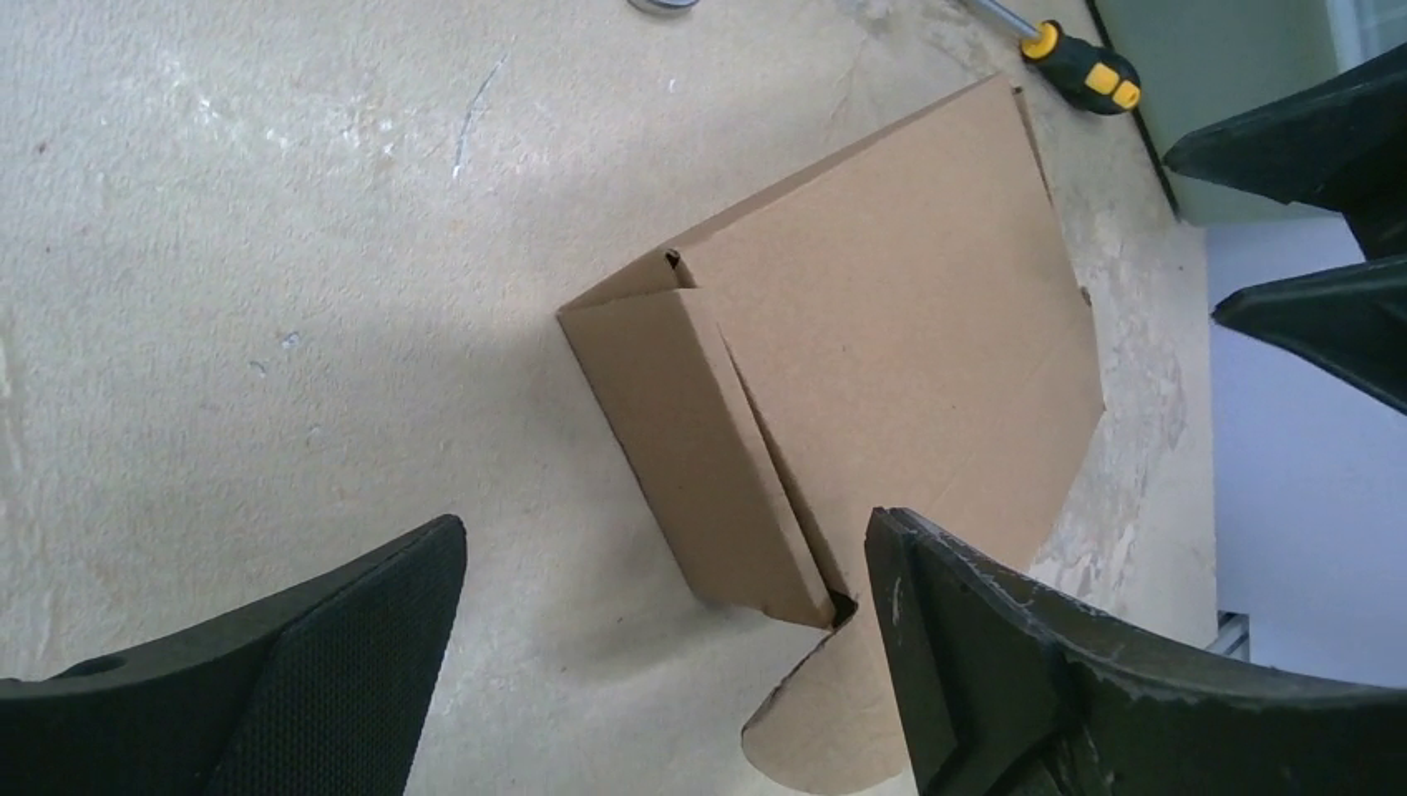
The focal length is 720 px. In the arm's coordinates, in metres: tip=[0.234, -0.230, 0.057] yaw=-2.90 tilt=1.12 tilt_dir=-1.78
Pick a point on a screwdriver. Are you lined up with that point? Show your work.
Screwdriver: at (1082, 67)
Where the gripper would land if lowered straight down: (561, 512)
Error right in the picture ~ 0.285 m
Error up in the picture ~ 0.225 m
Picture right, in the arm's axes = (cos(yaw), sin(yaw)) = (cos(-2.90), sin(-2.90)) = (-0.971, -0.239)
Picture up, in the arm's axes = (-sin(yaw), cos(yaw)) = (0.239, -0.971)
Move = error right * picture right + error up * picture up = 0.285 * (-0.971, -0.239) + 0.225 * (0.239, -0.971) = (-0.223, -0.287) m
Target = tip + move = (0.234, -0.230) + (-0.223, -0.287) = (0.011, -0.517) m
Distance to move = sqrt((-0.223)**2 + (-0.287)**2) = 0.363 m
Lined up (within 0.02 m)? 0.363 >= 0.02, so no
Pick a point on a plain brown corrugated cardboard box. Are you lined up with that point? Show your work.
Plain brown corrugated cardboard box: at (837, 349)
Where the gripper would land if lowered straight down: (561, 512)
Error right in the picture ~ 0.043 m
Error up in the picture ~ 0.041 m
Picture right, in the arm's axes = (cos(yaw), sin(yaw)) = (cos(-2.90), sin(-2.90)) = (-0.971, -0.239)
Picture up, in the arm's axes = (-sin(yaw), cos(yaw)) = (0.239, -0.971)
Move = error right * picture right + error up * picture up = 0.043 * (-0.971, -0.239) + 0.041 * (0.239, -0.971) = (-0.032, -0.050) m
Target = tip + move = (0.234, -0.230) + (-0.032, -0.050) = (0.202, -0.280) m
Distance to move = sqrt((-0.032)**2 + (-0.050)**2) = 0.059 m
Lined up (within 0.02 m)? 0.059 >= 0.02, so no
